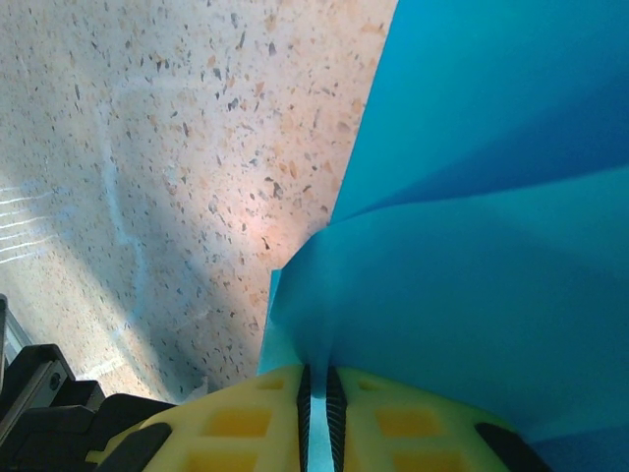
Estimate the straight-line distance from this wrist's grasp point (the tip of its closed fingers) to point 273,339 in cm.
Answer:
1.6

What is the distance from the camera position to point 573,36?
0.044 m

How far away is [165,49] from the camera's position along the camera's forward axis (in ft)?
0.327

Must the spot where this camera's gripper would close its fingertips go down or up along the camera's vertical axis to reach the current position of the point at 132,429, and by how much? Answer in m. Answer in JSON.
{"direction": "down", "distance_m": 0.024}

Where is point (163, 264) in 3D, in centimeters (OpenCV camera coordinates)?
(-5.5, 0.9, 13.8)

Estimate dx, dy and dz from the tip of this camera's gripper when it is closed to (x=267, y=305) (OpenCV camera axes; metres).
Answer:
(-0.014, -0.017, 0.010)

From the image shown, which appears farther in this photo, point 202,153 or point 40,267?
point 40,267

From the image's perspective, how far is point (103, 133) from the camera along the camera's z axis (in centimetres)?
13.9

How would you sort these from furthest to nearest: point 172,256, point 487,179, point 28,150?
point 28,150 > point 172,256 > point 487,179

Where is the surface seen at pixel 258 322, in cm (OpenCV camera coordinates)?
(-1.6, 2.3, 10.8)

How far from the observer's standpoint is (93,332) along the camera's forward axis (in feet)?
0.758

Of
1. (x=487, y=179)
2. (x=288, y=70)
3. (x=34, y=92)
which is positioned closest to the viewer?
(x=487, y=179)

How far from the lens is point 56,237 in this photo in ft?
0.730

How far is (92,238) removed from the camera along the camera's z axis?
0.181 meters

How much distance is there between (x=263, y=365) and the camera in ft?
0.338

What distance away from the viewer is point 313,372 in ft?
0.298

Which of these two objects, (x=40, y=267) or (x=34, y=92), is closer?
(x=34, y=92)

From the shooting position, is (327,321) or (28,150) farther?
(28,150)

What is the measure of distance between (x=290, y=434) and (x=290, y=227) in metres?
0.044

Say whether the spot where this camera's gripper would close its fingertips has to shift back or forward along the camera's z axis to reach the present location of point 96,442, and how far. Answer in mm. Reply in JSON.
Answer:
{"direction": "forward", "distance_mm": 18}

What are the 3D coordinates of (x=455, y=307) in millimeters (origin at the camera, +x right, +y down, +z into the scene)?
(23, 11, 63)

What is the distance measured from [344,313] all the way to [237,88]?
0.055m

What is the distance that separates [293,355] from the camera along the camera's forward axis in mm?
93

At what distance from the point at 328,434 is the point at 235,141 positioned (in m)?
0.074

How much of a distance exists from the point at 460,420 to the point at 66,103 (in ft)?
0.580

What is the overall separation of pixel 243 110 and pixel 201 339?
0.277 ft
